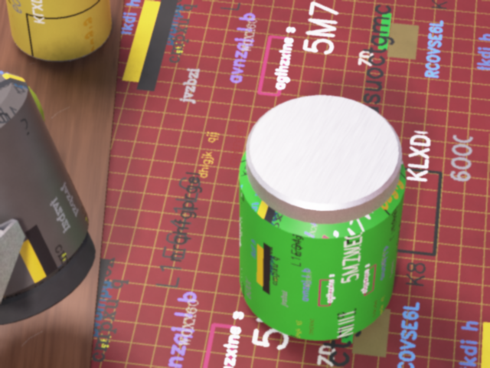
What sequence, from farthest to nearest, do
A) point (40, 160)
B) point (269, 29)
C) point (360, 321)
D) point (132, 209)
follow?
point (269, 29), point (132, 209), point (360, 321), point (40, 160)

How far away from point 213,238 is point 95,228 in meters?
0.07

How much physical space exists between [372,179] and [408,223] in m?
0.14

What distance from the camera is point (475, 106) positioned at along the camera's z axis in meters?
0.94

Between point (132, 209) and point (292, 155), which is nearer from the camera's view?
point (292, 155)

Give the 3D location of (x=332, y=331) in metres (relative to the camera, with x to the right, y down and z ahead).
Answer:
(0.048, 0.080, 0.812)

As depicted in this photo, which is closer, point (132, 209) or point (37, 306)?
point (37, 306)

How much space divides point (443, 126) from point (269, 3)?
0.16m

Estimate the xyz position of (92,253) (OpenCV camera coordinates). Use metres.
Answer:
(-0.079, 0.036, 0.767)

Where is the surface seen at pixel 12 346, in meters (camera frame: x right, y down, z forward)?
(-0.128, 0.089, 0.818)

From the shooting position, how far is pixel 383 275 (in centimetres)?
80.0

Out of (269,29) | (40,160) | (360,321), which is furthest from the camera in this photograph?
(269,29)

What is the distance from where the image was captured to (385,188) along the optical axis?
29.50 inches

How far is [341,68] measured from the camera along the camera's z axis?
96.7cm

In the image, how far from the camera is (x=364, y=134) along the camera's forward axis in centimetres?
77.2

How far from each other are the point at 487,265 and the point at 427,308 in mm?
48

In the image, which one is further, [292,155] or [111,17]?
[111,17]

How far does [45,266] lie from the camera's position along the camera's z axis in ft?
2.40

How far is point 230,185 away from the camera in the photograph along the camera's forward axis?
0.90m

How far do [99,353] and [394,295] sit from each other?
0.17 metres

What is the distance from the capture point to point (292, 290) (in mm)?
789

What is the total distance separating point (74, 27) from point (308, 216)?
26.8cm

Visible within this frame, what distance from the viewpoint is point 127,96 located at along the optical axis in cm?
95.1
